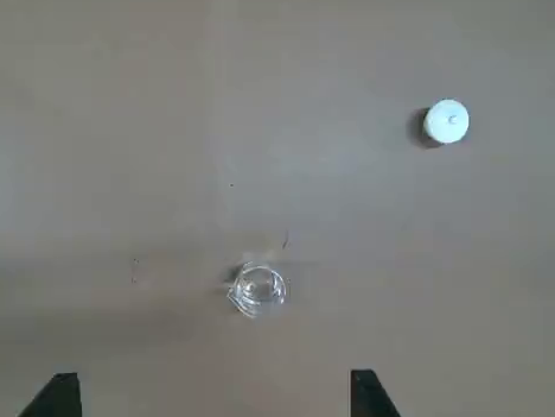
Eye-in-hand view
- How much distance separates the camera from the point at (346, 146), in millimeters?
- About 588 mm.
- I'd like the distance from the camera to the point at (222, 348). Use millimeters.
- I'd say 583 mm.
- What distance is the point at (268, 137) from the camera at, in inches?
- About 22.9 in from the camera.
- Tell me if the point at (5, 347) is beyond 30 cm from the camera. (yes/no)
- yes
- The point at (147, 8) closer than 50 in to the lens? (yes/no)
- yes
